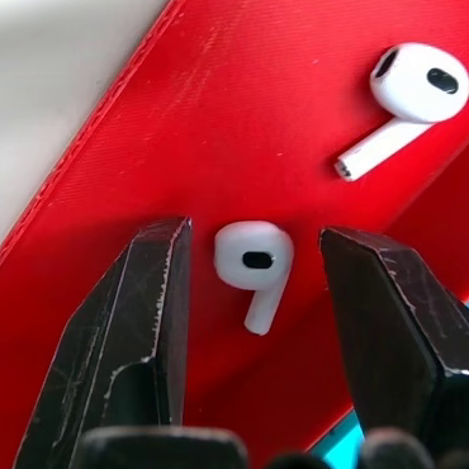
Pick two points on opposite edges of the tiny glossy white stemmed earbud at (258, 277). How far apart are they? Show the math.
True span ≈ 1.4 cm
Edge pixels: (221, 277), (287, 277)
Span in the image = 287 - 221 = 66 px
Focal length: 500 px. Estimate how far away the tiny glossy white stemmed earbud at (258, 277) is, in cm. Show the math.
Depth = focal length × true span / span in the image = 500 × 1.4 / 66 = 10.6 cm
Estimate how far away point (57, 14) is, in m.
0.089
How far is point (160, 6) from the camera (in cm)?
9.1
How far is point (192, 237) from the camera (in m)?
0.104
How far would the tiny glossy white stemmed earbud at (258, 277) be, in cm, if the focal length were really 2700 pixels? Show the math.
Depth = focal length × true span / span in the image = 2700 × 1.4 / 66 = 57.3 cm
